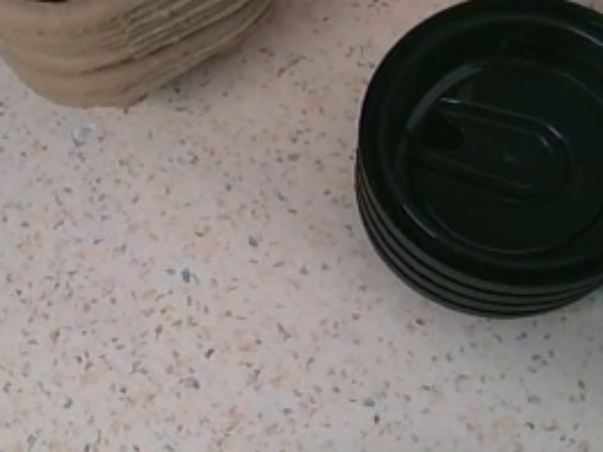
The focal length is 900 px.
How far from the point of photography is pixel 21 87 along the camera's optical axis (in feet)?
1.152

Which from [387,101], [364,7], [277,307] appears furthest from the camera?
[364,7]

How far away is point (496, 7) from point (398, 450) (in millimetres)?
139

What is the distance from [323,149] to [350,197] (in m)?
0.021

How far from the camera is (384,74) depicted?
0.268 m

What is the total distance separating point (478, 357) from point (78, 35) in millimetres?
161

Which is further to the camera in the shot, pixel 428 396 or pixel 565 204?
pixel 428 396

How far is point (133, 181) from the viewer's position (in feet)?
1.087

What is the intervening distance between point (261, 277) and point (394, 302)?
4.6cm

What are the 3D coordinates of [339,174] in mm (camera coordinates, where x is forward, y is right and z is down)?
(323, 13, -18)

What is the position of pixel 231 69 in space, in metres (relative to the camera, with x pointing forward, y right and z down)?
(0.343, -0.027, -0.060)

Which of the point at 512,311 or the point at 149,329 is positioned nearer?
the point at 512,311

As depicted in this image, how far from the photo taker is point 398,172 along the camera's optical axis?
0.264 meters

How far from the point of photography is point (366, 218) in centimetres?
28.0

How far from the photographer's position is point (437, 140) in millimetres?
276

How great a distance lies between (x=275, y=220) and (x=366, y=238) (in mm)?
33

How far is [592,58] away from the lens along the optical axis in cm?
27.3

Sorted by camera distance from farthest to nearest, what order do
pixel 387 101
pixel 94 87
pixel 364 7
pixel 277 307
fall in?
pixel 364 7
pixel 277 307
pixel 94 87
pixel 387 101

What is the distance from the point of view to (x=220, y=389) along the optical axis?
0.985ft

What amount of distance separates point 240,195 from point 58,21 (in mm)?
99

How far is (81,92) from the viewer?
291 millimetres

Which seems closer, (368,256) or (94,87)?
(94,87)

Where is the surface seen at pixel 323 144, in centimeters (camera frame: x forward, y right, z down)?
(32.8, 0.7, -2.9)
